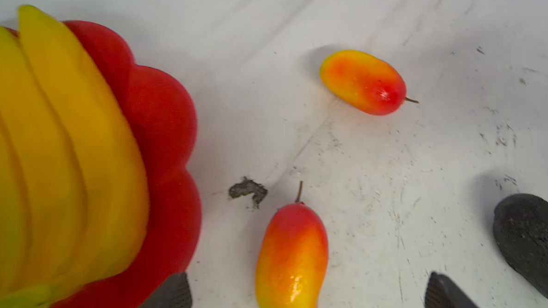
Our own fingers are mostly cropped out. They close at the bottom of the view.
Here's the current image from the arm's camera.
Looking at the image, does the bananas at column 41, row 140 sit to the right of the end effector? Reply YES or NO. NO.
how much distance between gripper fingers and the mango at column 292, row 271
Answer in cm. About 11.7 centimetres.
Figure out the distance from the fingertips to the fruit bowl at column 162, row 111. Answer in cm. About 19.4 centimetres.
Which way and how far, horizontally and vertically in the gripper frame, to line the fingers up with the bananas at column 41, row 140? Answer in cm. Left 18.5 centimetres, down 2.3 centimetres.
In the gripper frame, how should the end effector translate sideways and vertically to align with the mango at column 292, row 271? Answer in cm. Left 1.1 centimetres, down 8.7 centimetres.
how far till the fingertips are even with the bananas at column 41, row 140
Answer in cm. About 12.8 centimetres.
